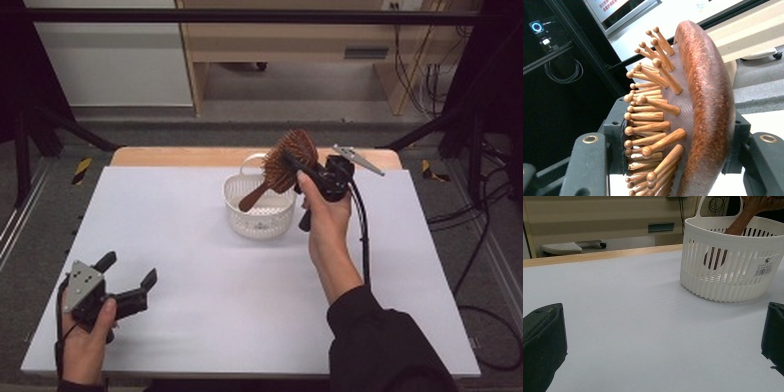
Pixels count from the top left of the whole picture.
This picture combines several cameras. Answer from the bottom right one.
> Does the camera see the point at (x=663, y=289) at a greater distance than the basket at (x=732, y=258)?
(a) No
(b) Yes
b
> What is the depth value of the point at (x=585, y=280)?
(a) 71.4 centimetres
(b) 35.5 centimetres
b
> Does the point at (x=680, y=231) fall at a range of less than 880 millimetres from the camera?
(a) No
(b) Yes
a
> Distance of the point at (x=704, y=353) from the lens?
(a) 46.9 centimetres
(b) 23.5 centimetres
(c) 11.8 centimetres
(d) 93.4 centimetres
b
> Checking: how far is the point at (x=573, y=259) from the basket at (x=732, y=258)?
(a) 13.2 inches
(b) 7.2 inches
a
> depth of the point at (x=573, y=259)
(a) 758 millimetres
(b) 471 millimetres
b
